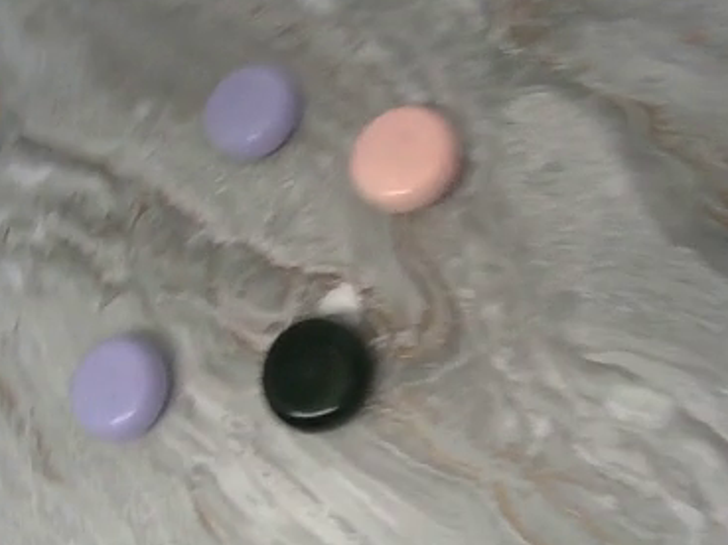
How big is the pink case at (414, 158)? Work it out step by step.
Physical span ~ 5.1 cm
Edges: (350, 158), (462, 158)
Span in pixels = 462 - 350 = 112 px
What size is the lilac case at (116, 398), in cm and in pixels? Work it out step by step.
Physical span ~ 4.8 cm
Edges: (104, 436), (138, 335)
Span in pixels = sqrt((138 - 104)**2 + (436 - 335)**2) = 107 px
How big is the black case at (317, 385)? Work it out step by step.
Physical span ~ 4.9 cm
Edges: (317, 314), (317, 429)
Span in pixels = 429 - 314 = 115 px
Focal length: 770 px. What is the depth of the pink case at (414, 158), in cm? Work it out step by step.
Distance from the camera = focal length * physical span / span in pixels = 770 * 5.1 / 112 = 35.1 cm
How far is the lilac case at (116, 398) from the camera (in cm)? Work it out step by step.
Distance from the camera = focal length * physical span / span in pixels = 770 * 4.8 / 107 = 34.5 cm
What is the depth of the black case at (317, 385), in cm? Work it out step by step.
Distance from the camera = focal length * physical span / span in pixels = 770 * 4.9 / 115 = 32.8 cm
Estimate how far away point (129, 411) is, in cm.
34.8
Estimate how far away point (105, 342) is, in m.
0.37
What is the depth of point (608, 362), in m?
0.30
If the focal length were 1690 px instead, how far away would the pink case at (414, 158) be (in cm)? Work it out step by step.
Distance from the camera = focal length * physical span / span in pixels = 1690 * 5.1 / 112 = 77.0 cm
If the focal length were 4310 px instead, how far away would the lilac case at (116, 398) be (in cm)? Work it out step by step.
Distance from the camera = focal length * physical span / span in pixels = 4310 * 4.8 / 107 = 193.3 cm
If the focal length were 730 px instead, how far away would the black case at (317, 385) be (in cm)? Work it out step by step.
Distance from the camera = focal length * physical span / span in pixels = 730 * 4.9 / 115 = 31.1 cm
